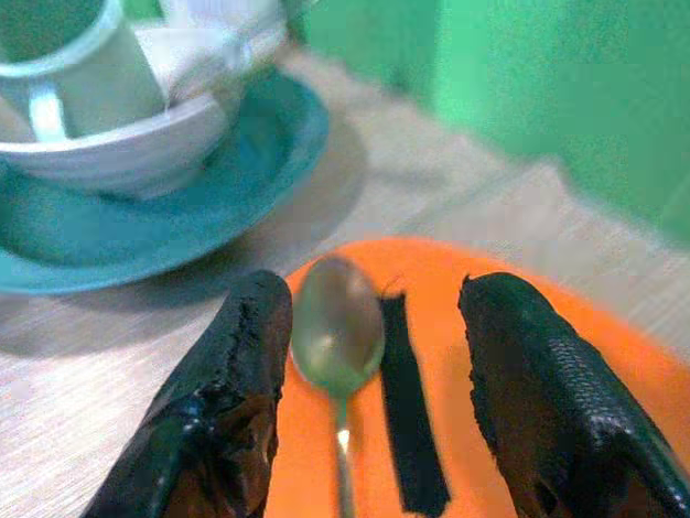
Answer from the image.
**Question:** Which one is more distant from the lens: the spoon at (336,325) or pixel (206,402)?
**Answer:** spoon at (336,325)

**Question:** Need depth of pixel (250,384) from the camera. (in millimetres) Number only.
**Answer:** 68

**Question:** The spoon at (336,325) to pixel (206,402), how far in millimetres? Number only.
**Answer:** 136

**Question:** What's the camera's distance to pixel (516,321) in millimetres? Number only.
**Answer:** 77

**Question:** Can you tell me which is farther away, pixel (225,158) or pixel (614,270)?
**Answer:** pixel (225,158)

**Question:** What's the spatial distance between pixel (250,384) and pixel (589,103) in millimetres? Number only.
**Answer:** 231

